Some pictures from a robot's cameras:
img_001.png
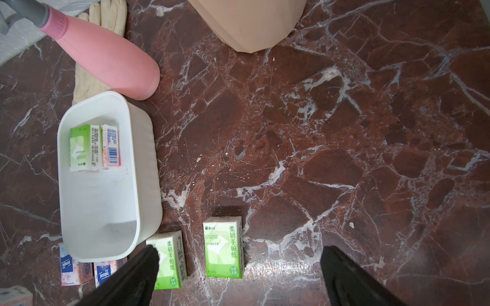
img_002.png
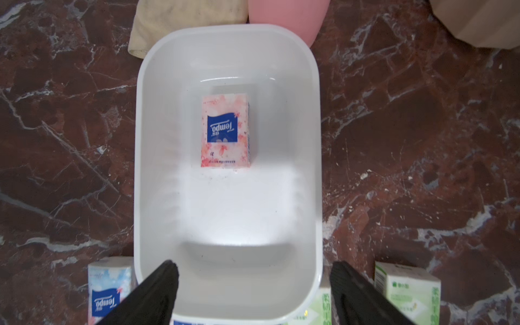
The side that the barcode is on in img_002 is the right.
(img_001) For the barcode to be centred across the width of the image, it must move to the right.
